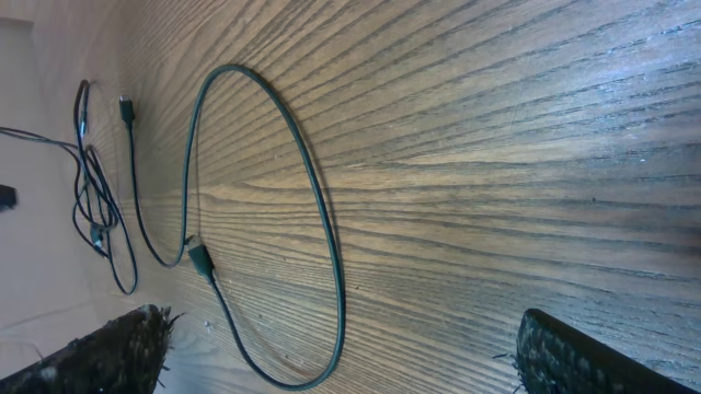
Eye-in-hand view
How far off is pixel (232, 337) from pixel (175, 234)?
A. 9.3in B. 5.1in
B.
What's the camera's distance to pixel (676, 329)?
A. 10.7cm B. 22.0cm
A.
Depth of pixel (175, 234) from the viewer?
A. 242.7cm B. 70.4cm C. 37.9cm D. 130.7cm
C.
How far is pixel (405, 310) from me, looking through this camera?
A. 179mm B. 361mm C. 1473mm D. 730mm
A.
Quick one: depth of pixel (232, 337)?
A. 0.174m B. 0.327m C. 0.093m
B.
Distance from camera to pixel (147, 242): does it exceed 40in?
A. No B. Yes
A.
